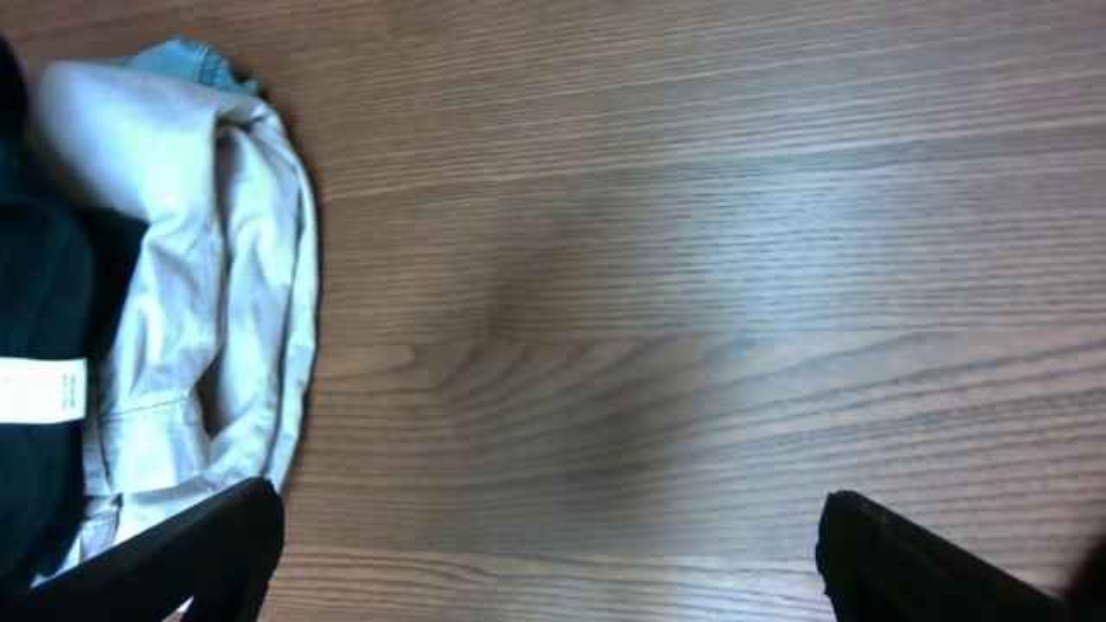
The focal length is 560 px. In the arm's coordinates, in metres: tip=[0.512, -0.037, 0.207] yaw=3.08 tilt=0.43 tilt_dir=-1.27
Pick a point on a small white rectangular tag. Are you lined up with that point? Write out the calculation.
Small white rectangular tag: at (44, 386)
Where the gripper would land: (615, 355)
Offset right in the picture ≈ -0.227 m
Offset up in the picture ≈ -0.005 m
Picture right, in the arm's axes = (cos(yaw), sin(yaw)) = (cos(3.08), sin(3.08)) = (-0.998, 0.062)
Picture up, in the arm's axes = (-sin(yaw), cos(yaw)) = (-0.062, -0.998)
Move = offset right · picture right + offset up · picture up = -0.227 · (-0.998, 0.062) + (-0.005) · (-0.062, -0.998) = (0.227, -0.009) m
Target = tip + move = (0.512, -0.037) + (0.227, -0.009) = (0.739, -0.046) m
Length of the move = √(0.227² + (-0.009)²) = 0.227 m
Lined up (within 0.02 m)? 0.227 ≥ 0.02, so no
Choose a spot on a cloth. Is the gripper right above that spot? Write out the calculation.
Cloth: at (170, 147)
Where the gripper would land: (615, 355)
Offset right in the picture ≈ -0.202 m
Offset up in the picture ≈ 0.100 m
Picture right, in the arm's axes = (cos(yaw), sin(yaw)) = (cos(3.08), sin(3.08)) = (-0.998, 0.062)
Picture up, in the arm's axes = (-sin(yaw), cos(yaw)) = (-0.062, -0.998)
Move = offset right · picture right + offset up · picture up = -0.202 · (-0.998, 0.062) + 0.100 · (-0.062, -0.998) = (0.195, -0.112) m
Target = tip + move = (0.512, -0.037) + (0.195, -0.112) = (0.707, -0.149) m
Length of the move = √(0.195² + (-0.112)²) = 0.225 m
Lined up (within 0.02 m)? 0.225 ≥ 0.02, so no
